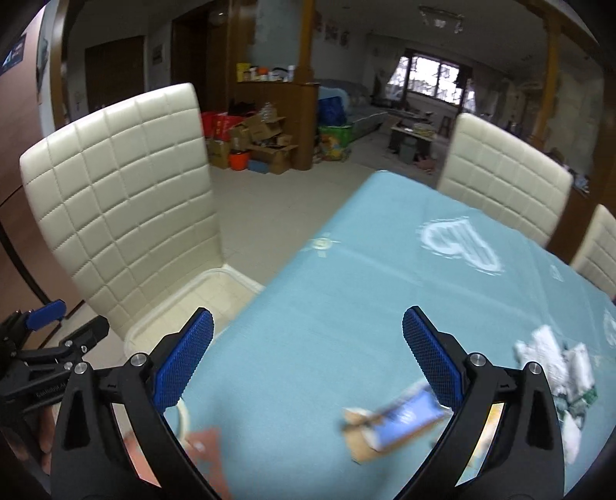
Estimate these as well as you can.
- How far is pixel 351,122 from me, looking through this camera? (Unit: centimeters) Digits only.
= 259.4
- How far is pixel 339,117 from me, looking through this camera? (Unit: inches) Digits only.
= 92.6
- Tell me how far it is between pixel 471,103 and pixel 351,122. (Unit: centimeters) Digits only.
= 366.9
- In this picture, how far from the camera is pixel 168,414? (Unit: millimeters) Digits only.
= 136
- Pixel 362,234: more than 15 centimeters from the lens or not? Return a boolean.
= True
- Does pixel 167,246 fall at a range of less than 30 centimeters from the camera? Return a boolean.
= False
